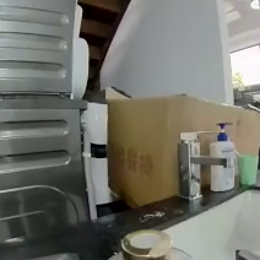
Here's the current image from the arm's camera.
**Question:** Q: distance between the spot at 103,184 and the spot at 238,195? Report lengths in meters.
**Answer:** 0.95 meters

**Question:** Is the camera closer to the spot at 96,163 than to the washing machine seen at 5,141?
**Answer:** no

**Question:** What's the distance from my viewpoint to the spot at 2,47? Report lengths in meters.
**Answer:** 0.49 meters

